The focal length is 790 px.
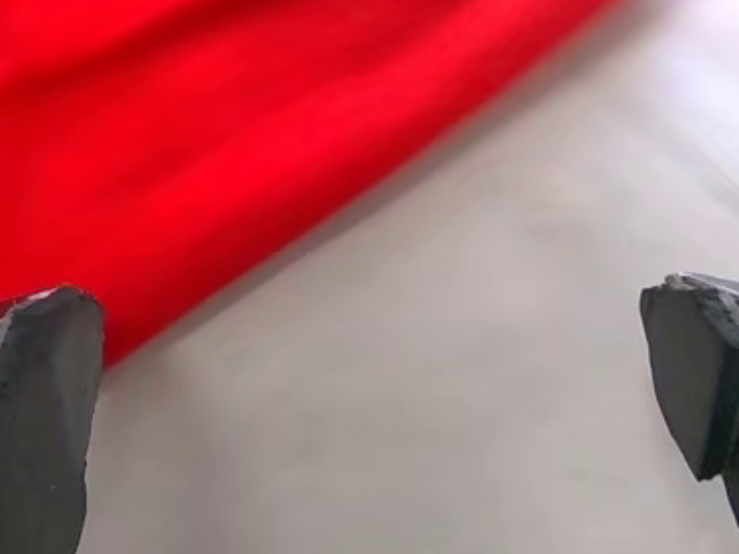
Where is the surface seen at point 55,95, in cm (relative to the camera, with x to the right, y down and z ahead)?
(-5.1, -3.0, 12.3)

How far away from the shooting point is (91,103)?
0.12 m

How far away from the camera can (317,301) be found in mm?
124

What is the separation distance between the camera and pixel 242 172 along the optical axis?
4.62 inches

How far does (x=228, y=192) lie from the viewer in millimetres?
115

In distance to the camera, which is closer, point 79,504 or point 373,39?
point 79,504

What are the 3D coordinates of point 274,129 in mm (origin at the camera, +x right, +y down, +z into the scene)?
(-15, -23, 122)

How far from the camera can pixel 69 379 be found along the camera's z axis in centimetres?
8.4

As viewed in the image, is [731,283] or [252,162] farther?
[252,162]

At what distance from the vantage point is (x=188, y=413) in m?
0.11

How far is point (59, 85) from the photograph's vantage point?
12.4 centimetres

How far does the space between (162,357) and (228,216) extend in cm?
2.4

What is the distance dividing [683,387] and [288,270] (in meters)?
0.06

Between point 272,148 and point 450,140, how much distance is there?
3.4cm

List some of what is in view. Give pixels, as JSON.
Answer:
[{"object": "red cloth", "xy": [67, 39]}]

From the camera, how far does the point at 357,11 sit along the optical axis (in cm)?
13.5

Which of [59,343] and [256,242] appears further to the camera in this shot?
[256,242]

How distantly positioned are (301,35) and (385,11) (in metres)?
0.02
